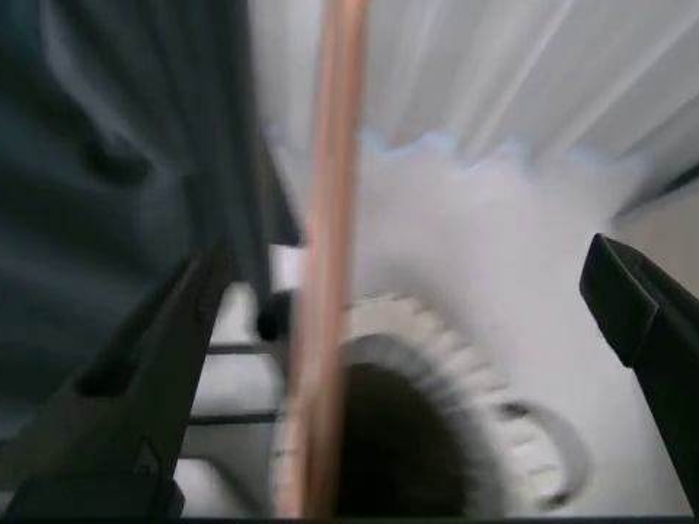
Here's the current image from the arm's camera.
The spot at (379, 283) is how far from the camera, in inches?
44.8 inches

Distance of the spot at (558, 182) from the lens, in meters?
1.278 meters

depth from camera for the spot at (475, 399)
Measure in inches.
27.8 inches

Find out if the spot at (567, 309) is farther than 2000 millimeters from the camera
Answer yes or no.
No

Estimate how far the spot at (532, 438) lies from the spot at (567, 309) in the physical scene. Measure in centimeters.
64.9 centimeters

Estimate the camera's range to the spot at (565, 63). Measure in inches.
35.3 inches

